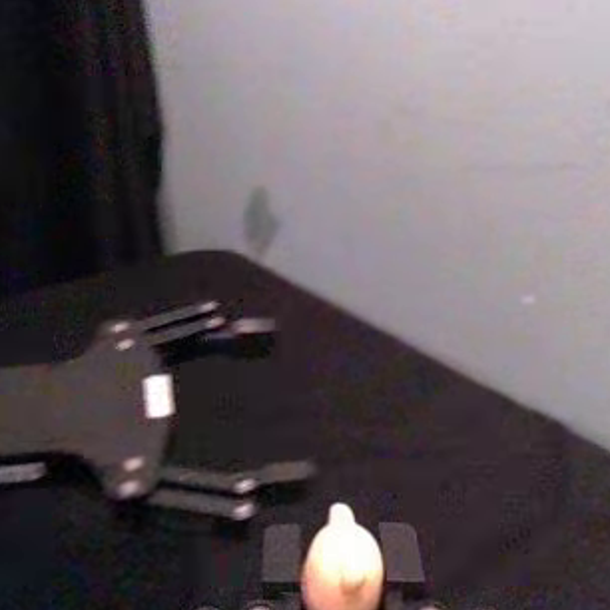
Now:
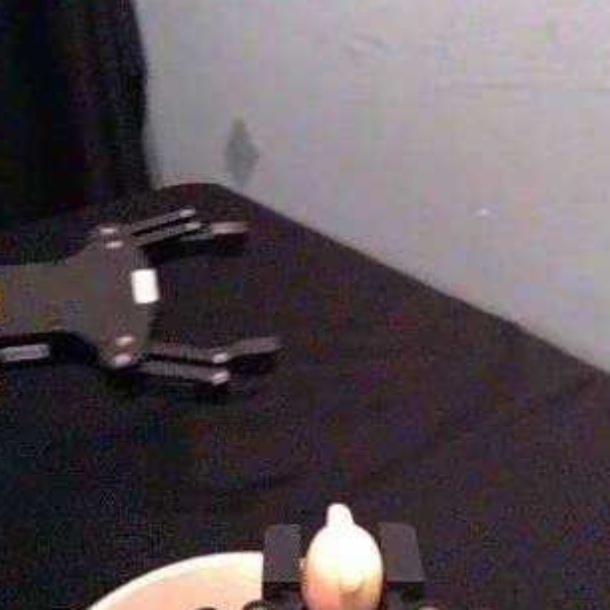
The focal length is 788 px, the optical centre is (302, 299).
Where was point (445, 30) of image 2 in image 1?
[491, 103]
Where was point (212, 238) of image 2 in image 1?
[235, 337]
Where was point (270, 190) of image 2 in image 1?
[293, 262]
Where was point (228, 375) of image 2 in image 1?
[252, 508]
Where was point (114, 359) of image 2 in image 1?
[121, 488]
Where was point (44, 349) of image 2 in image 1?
[40, 469]
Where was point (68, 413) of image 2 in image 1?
[68, 516]
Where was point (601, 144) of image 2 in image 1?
out of view
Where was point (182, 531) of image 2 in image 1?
out of view
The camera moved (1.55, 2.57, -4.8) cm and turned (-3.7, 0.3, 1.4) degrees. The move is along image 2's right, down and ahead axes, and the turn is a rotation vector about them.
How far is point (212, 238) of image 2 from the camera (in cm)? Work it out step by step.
Match in image 1: (235, 337)
Lens distortion: small
Without the rotation = (235, 337) rotated by (3.7, -0.3, -1.4) degrees = (231, 288)
Parallax in y = 288 - 238 = 50 px
Pixels from centre = 288 - 299 = -11 px
Depth = (focal length × move down - pixels from centre × move ahead) / parallax = (788 × 2.57 - (-11) × (-4.8)) / 50 = (2025.16 - 52.8) / 50 = 1972.36 / 50 = 39.4 cm
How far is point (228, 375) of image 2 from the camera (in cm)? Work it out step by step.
Match in image 1: (252, 508)
Lens distortion: small
Without the rotation = (252, 508) rotated by (3.7, -0.3, -1.4) degrees = (253, 456)
Parallax in y = 456 - 375 = 81 px
Pixels from centre = 456 - 299 = 157 px
Depth = (focal length × move down - pixels from centre × move ahead) / parallax = (788 × 2.57 - 157 × (-4.8)) / 81 = (2025.16 - (-753.6)) / 81 = 2778.76 / 81 = 34.3 cm
